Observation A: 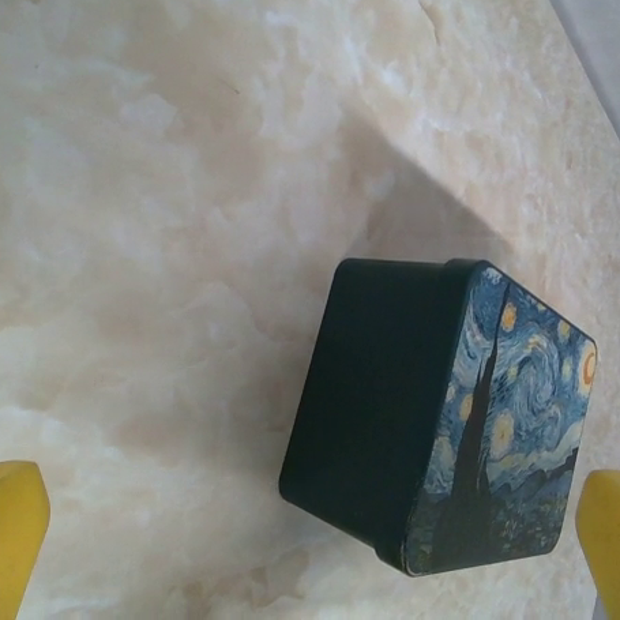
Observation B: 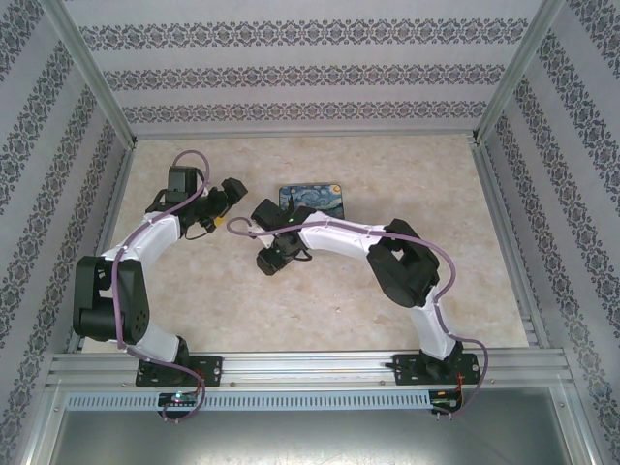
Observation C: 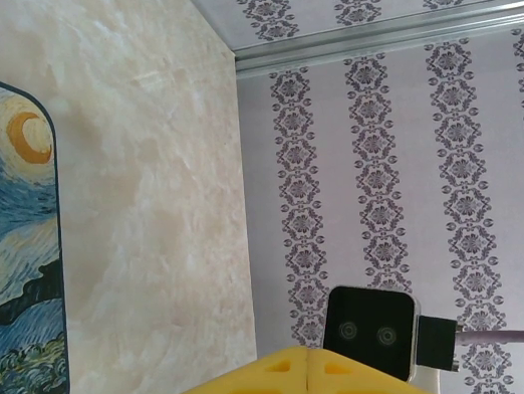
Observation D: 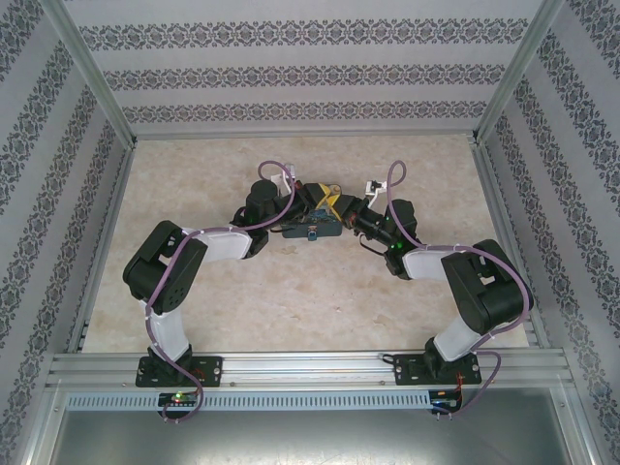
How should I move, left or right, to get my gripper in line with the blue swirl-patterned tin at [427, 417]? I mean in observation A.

For the blue swirl-patterned tin at [427, 417], it's right.

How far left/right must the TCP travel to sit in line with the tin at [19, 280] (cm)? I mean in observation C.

Approximately 10.2 cm to the left.

